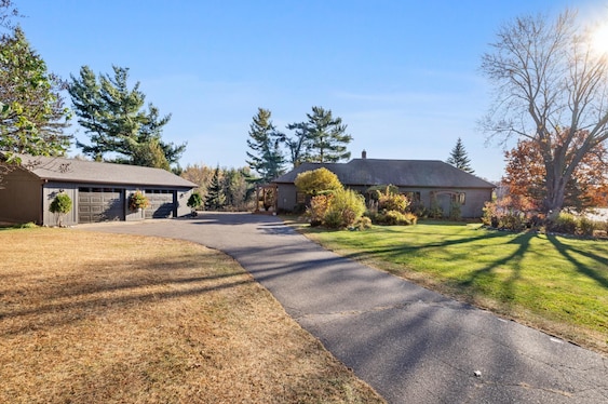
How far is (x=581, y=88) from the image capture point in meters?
18.3

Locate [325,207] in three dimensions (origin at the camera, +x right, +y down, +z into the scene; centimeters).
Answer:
(118, 35, 1673)

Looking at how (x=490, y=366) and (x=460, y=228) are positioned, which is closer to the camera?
(x=490, y=366)

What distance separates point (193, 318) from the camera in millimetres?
4259

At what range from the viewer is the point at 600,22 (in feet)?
56.5

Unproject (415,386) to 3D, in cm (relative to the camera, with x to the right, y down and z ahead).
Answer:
(104, 172, 276)

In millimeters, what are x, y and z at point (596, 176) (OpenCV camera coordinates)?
(21027, -1802, 21874)

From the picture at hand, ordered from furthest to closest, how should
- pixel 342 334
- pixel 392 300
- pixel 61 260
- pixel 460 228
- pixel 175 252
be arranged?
pixel 460 228, pixel 175 252, pixel 61 260, pixel 392 300, pixel 342 334

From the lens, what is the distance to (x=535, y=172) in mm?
23213

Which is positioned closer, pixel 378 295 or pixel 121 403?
pixel 121 403

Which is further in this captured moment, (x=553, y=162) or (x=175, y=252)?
(x=553, y=162)

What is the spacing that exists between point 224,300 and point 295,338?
5.88 feet

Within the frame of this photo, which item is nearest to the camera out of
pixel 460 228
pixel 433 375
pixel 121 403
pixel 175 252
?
pixel 121 403

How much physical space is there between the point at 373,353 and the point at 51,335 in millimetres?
3895

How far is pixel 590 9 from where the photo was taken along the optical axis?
16969 millimetres

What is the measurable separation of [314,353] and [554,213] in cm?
1924

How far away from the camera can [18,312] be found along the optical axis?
14.0 feet

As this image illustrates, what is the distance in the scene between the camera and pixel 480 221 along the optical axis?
74.5 ft

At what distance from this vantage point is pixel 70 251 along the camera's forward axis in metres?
8.73

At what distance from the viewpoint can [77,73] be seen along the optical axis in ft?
95.5

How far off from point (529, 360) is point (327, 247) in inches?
280

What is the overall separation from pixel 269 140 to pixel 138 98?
14.9m

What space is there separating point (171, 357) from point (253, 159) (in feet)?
118
